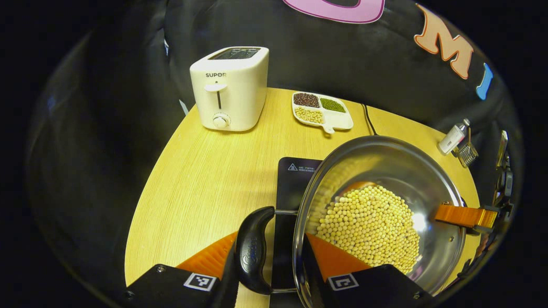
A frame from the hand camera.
**Going by depth from the camera, is the point at (135, 174) the nearer one relative to the point at (297, 238)?**
no

**Going by depth from the camera, is the point at (242, 240) the nearer one relative to the point at (188, 184)?**
yes

**Going by depth from the camera, is the point at (382, 190) the nearer one relative to the point at (394, 141)?**
no

**The point at (135, 174) and the point at (361, 131): distance (centimeters)? A rough figure will do. Spell it out.**
sixty-nine centimetres

**How far back from the lens is the point at (361, 131) (centimeters)? A rough figure will do. Spell it out.**
thirty-six centimetres

